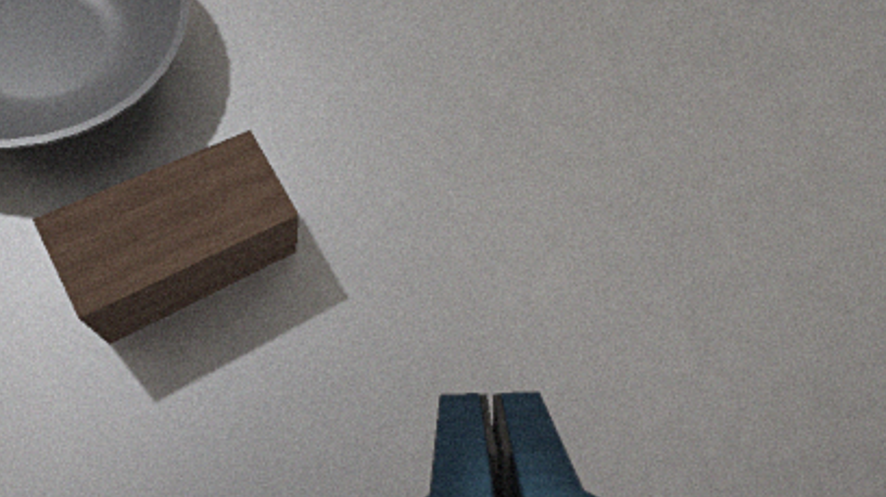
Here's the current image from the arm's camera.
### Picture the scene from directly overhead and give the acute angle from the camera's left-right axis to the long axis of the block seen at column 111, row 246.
Roughly 32°.

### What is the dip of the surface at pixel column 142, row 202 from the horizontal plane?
Roughly 0°.

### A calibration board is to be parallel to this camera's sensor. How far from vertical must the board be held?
Roughly 67°.

